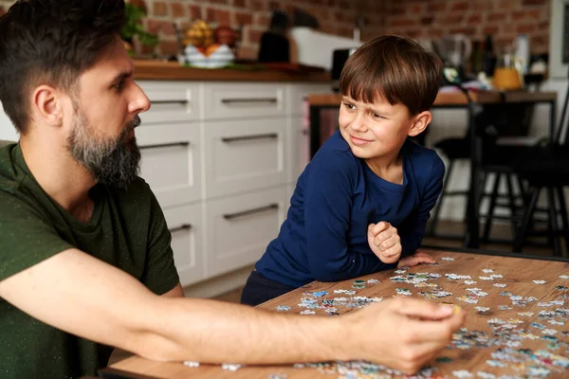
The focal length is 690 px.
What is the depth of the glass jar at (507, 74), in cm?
459.0
